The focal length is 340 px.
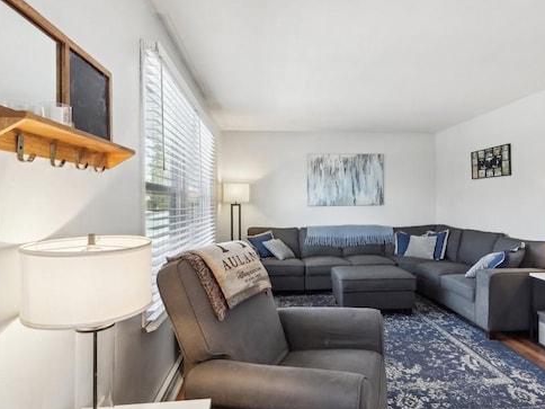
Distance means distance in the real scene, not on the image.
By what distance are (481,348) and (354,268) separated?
4.74ft

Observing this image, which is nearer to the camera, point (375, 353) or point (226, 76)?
point (375, 353)

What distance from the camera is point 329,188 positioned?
5312 mm

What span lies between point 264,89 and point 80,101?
237 cm

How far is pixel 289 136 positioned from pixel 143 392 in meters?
4.17

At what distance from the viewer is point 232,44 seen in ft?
8.04

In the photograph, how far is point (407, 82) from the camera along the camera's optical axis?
310 centimetres

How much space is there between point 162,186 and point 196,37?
1.06 m

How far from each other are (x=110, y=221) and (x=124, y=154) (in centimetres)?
34

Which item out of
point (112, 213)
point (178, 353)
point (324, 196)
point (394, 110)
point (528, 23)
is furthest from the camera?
point (324, 196)

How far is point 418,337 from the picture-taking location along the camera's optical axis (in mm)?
2925

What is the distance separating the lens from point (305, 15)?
2.03 metres

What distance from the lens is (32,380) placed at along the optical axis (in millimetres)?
1015

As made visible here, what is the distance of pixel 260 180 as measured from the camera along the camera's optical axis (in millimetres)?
5357

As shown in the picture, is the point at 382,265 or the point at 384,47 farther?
the point at 382,265

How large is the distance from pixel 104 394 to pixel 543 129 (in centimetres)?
415

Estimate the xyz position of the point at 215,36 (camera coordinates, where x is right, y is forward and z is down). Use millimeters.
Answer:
(-378, 2352, -1143)

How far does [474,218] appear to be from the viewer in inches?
172

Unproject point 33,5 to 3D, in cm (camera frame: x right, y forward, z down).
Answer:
(-68, 104, -57)

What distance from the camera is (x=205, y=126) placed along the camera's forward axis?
12.3 ft

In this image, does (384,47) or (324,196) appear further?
(324,196)

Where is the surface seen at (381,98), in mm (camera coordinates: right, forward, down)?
(1190, 3594, -1153)

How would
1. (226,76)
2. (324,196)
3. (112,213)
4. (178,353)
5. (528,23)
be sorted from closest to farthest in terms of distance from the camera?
1. (112,213)
2. (528,23)
3. (178,353)
4. (226,76)
5. (324,196)
